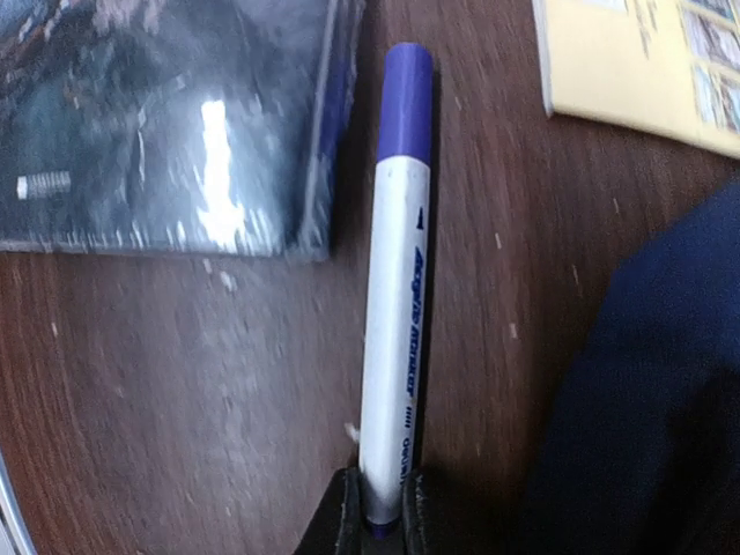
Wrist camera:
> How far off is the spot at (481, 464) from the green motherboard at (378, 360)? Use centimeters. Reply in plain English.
No green motherboard in view, so I can't say.
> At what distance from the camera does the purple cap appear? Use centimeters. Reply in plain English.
Somewhere near 8.4 cm.
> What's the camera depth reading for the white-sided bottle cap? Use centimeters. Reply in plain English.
I can't find the white-sided bottle cap in this picture.
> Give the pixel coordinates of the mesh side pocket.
I'd need a view that shows the mesh side pocket, and this one doesn't.
